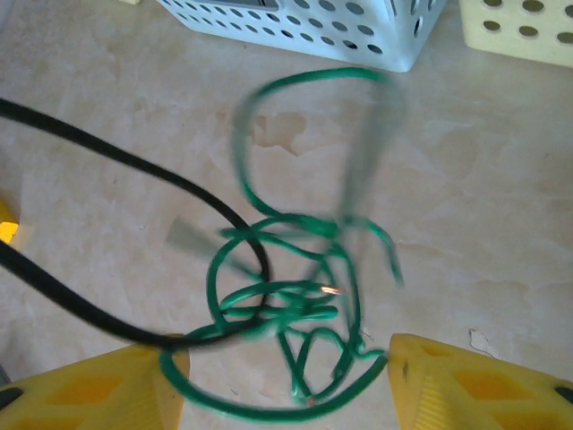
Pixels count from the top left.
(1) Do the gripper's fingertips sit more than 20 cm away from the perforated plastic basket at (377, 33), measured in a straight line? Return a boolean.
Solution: false
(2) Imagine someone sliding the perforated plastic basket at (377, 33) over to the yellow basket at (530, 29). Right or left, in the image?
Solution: right
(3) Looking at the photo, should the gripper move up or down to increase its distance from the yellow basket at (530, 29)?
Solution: down
